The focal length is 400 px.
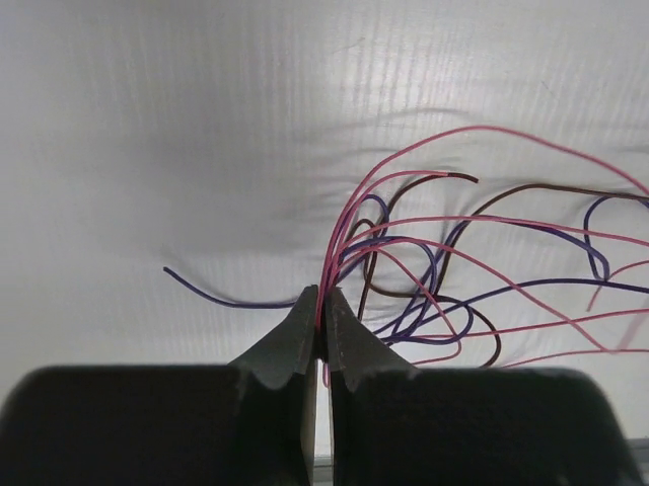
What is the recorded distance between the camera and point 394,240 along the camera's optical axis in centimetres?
17.5

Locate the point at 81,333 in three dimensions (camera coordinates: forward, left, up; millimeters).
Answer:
(192, 110, -38)

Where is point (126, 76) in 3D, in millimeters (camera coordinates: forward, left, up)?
(140, 65, 63)

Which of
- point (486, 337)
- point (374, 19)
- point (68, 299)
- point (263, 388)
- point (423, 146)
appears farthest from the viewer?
point (486, 337)

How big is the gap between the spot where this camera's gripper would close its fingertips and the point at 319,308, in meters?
0.019

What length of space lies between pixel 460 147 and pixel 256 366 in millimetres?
129

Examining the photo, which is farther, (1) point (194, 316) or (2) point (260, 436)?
(1) point (194, 316)

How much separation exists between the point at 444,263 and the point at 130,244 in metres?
0.141

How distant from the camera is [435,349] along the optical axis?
21.5 centimetres

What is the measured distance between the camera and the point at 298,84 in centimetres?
14.5

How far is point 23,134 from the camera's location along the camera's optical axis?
14.6cm

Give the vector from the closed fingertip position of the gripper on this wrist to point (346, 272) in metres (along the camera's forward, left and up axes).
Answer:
(0.035, -0.017, 0.009)

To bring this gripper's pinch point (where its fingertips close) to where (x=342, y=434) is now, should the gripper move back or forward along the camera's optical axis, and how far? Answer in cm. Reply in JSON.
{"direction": "back", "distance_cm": 9.6}

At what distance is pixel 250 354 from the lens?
0.085 m

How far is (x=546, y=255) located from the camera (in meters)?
0.190

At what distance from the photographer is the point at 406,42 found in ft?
0.463

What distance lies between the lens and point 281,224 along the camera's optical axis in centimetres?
17.1

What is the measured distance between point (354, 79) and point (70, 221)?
0.413 feet

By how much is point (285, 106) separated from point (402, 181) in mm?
57

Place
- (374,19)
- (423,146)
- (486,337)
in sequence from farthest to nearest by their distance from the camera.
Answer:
1. (486,337)
2. (423,146)
3. (374,19)

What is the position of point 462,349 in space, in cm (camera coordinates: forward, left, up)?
(21.7, -8.3, -5.2)

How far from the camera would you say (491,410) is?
0.101 ft

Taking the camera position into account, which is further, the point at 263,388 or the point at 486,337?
the point at 486,337

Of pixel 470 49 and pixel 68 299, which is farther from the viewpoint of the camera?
pixel 68 299

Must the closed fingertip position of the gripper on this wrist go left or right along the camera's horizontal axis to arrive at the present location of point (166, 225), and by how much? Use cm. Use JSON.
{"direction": "left", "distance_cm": 5.9}

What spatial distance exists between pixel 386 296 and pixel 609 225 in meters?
0.112

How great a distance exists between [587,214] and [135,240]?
0.668 ft
